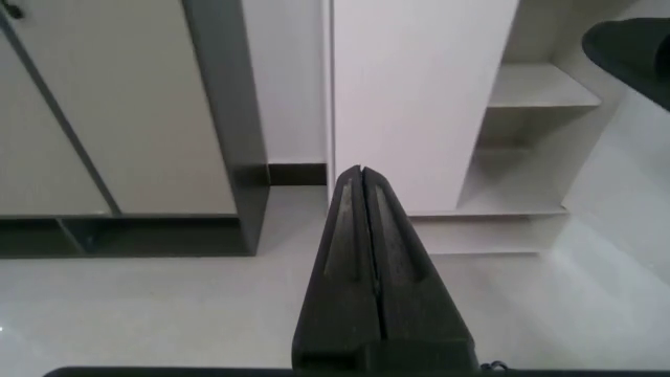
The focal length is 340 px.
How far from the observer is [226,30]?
21.94 inches

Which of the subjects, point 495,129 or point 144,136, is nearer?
point 144,136

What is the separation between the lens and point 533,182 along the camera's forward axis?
68.8 centimetres

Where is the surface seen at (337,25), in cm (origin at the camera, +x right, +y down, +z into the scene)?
(0.5, -21.3, 43.5)

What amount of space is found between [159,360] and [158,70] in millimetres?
465

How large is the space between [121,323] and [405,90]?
634 mm

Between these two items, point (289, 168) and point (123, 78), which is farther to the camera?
point (289, 168)

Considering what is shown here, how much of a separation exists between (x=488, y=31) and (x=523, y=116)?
38.3 centimetres

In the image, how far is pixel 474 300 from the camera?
0.640m

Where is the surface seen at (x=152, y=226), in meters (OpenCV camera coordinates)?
(-0.397, 0.074, 0.745)

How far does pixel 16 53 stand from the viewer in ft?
1.511

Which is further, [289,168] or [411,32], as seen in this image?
[289,168]

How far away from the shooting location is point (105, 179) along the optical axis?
22.97 inches

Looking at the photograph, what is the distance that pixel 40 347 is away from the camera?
586 mm

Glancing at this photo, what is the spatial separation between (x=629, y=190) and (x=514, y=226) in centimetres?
22.7

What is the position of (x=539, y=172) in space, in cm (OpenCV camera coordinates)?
(42.9, -4.3, 70.9)

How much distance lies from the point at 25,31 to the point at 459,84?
58.6 centimetres

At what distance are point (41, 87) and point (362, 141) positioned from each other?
47.5 cm

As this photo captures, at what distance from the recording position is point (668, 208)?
1.606ft

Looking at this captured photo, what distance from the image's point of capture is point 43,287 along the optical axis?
67.1 centimetres

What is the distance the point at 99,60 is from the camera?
46.5 cm
